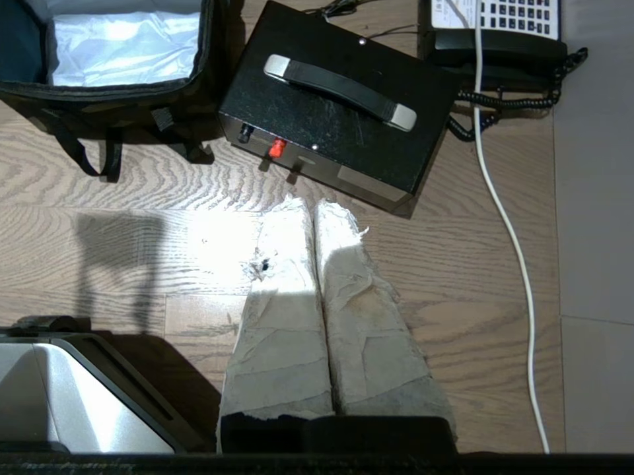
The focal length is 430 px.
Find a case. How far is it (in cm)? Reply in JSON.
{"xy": [338, 125], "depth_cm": 53.7}
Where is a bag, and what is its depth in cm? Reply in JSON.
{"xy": [113, 105], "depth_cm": 55.0}
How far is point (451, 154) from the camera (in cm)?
66.8
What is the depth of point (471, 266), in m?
0.656
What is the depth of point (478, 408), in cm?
64.6
